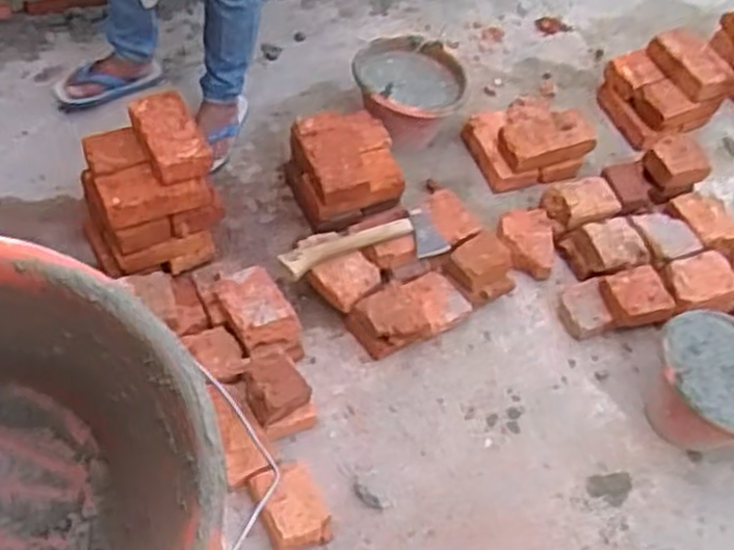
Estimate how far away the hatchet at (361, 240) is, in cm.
156.7
